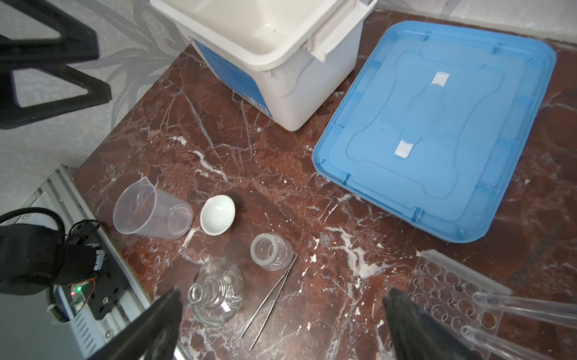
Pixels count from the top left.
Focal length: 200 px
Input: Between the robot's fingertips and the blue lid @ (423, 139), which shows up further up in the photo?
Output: the blue lid @ (423, 139)
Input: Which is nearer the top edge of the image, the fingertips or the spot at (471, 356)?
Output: the fingertips
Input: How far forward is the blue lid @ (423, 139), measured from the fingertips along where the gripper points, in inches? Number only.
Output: 9.7
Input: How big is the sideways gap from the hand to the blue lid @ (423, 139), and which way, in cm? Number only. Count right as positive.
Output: +22.6
